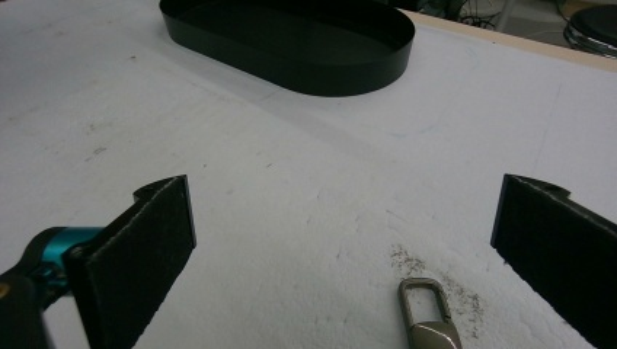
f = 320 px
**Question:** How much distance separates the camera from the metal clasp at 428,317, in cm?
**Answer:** 14.7 centimetres

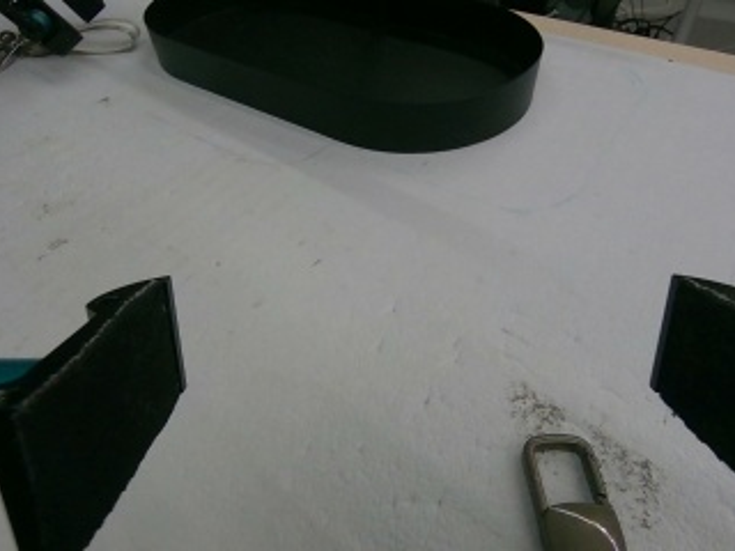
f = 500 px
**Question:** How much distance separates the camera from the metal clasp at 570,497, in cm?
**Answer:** 14.8 centimetres

